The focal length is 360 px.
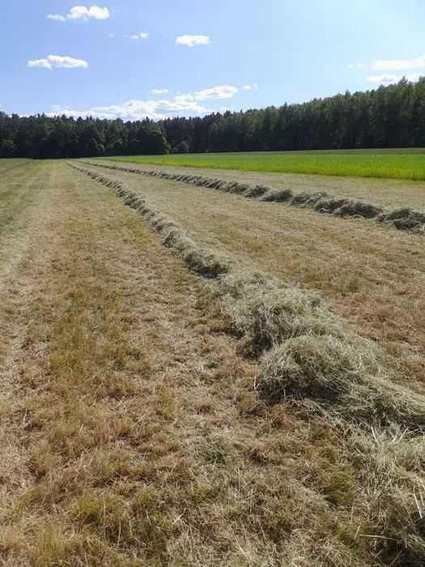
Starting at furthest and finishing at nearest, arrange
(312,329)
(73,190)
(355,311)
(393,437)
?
1. (73,190)
2. (355,311)
3. (312,329)
4. (393,437)

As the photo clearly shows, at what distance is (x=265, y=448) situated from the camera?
2.83 meters

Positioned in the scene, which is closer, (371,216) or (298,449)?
(298,449)

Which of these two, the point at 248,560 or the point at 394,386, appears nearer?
the point at 248,560

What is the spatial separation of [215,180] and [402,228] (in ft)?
45.6

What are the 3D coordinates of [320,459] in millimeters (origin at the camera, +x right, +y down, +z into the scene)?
(812, 1327, 2691)

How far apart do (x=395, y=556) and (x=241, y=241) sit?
773cm

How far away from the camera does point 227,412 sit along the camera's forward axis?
3.28 m

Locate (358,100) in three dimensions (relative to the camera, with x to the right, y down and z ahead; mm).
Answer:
(31450, -39400, 77062)

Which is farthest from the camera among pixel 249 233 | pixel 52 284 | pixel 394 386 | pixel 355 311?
pixel 249 233

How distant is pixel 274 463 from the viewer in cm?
270

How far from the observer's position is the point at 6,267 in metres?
7.55

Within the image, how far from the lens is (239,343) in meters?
4.45

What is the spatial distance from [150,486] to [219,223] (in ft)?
31.9

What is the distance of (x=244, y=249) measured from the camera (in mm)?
8648

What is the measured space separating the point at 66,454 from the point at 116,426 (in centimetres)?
43

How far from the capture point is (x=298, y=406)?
3312 mm

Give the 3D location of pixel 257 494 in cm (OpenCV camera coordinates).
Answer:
(30, 144, 243)

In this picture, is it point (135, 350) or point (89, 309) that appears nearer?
point (135, 350)

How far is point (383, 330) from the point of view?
4672mm

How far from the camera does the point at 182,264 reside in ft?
25.1

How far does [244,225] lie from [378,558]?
31.9 feet

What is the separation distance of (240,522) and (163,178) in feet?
96.0
